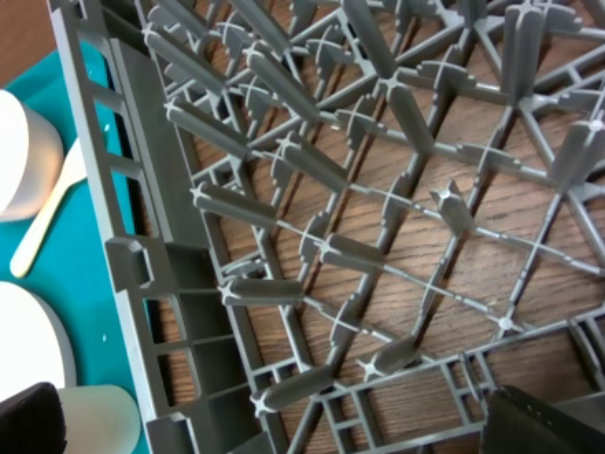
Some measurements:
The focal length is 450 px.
Q: So is the white bowl at pixel (4, 155) left of the fingers, or right of them?
A: left
Q: Camera distance of the white bowl at pixel (4, 155), in cm? A rough figure will do. Leave out the unit.
A: 37
